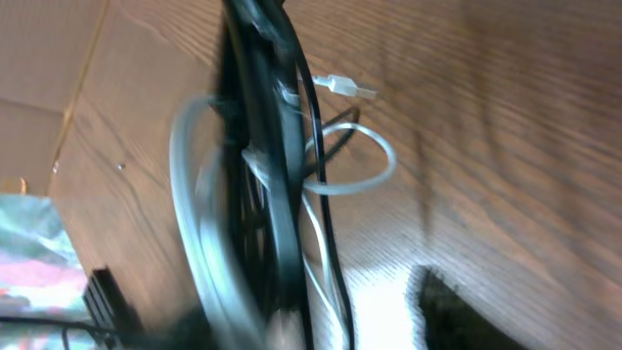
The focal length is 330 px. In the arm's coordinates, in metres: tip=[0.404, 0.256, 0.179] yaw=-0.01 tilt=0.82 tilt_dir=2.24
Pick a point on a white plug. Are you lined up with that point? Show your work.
White plug: pixel (339, 83)
Spot straight below the gripper: (459, 267)
Offset right in the picture: about -0.097 m
Offset up in the picture: about 0.169 m
Picture right, in the arm's axes = (cos(yaw), sin(yaw)) = (cos(-0.01), sin(-0.01)) = (1.000, -0.010)
Picture up, in the arm's axes = (-sin(yaw), cos(yaw)) = (0.010, 1.000)
Move = offset right * picture right + offset up * picture up = -0.097 * (1.000, -0.010) + 0.169 * (0.010, 1.000) = (-0.095, 0.170) m
Goal = tip + move = (0.404, 0.256) + (-0.095, 0.170) = (0.309, 0.426) m
Length of the move = sqrt((-0.095)^2 + 0.170^2) = 0.195 m
Lined up (within 0.02 m)? 0.195 >= 0.02, so no
